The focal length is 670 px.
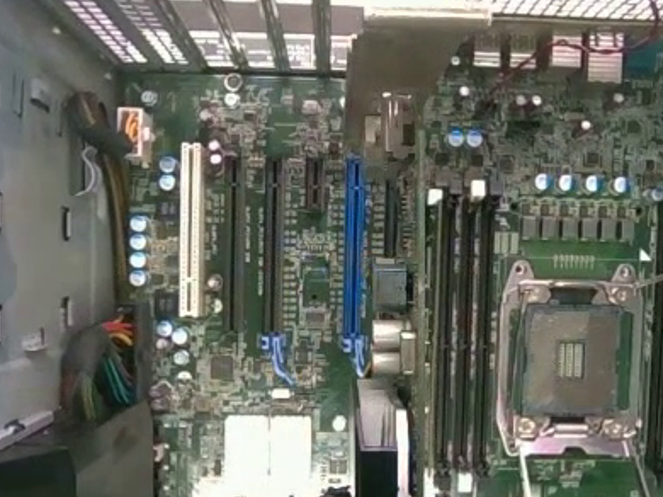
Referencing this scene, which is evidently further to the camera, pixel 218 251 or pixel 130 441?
pixel 218 251

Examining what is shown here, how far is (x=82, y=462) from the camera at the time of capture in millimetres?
241

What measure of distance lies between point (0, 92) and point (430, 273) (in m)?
0.209

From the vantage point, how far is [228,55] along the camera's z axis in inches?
13.01

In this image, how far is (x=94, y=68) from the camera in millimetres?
324

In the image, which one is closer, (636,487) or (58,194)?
(58,194)

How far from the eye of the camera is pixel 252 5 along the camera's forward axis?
27.1 centimetres

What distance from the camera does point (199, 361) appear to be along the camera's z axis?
34.8 cm

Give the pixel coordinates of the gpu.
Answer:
(386, 474)

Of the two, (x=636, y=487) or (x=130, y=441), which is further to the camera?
(x=636, y=487)

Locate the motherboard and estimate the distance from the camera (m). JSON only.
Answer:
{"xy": [291, 460], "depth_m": 0.344}

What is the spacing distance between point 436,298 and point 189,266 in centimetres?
12.7

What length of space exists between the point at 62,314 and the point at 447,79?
0.219 m

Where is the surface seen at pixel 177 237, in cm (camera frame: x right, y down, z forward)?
(-7.9, -0.5, 34.9)

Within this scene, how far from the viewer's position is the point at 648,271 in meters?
0.350

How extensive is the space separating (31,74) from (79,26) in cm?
4.1

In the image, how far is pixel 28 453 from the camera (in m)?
0.223

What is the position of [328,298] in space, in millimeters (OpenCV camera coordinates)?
(-1, 27, 349)

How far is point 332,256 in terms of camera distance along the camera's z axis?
35.1 centimetres

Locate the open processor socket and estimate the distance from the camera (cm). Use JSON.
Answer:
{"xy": [572, 358], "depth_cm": 34.6}
